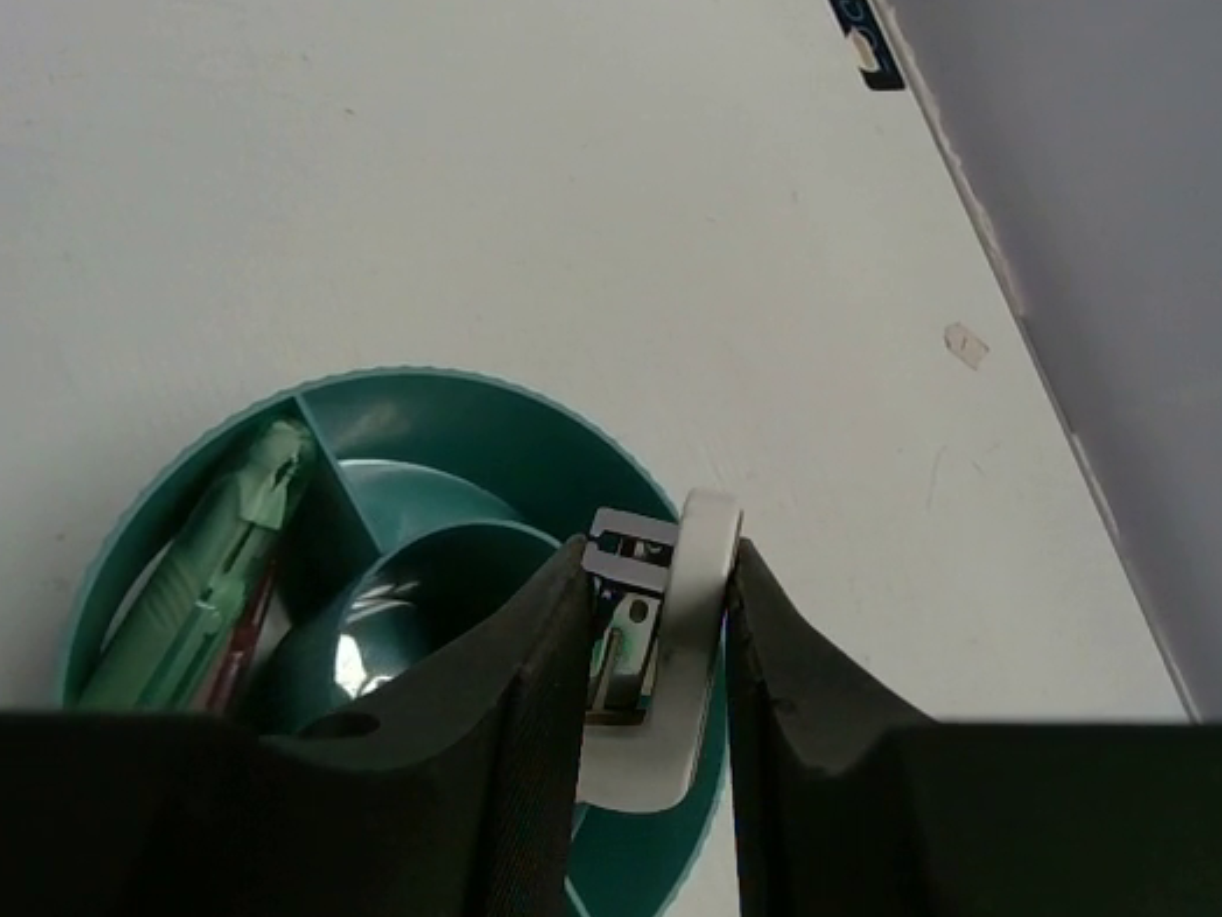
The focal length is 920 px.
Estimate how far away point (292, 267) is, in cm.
30.5
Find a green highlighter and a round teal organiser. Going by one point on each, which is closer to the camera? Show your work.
Green highlighter: pixel (162, 654), depth ~ 18.8 cm
Round teal organiser: pixel (460, 467), depth ~ 26.2 cm
Depths: 18.8 < 26.2
Answer: green highlighter
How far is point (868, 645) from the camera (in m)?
0.390
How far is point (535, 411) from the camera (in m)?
0.236
